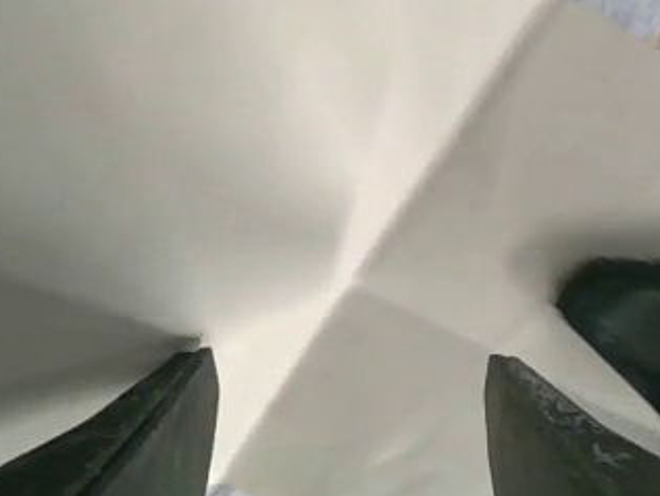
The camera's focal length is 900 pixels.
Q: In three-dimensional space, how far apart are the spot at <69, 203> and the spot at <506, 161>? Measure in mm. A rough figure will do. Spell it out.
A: Eighty-five millimetres.
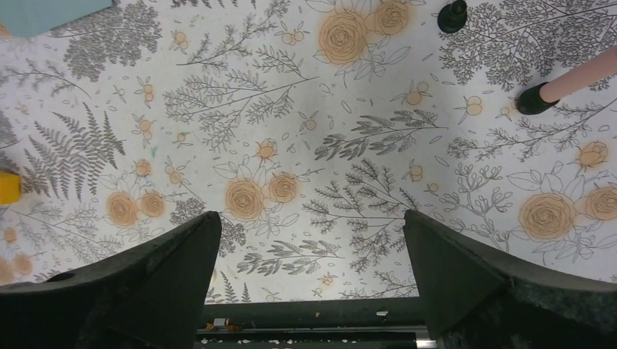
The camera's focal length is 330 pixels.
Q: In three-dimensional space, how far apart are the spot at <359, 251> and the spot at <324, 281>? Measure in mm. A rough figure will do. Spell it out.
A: Forty-six millimetres.
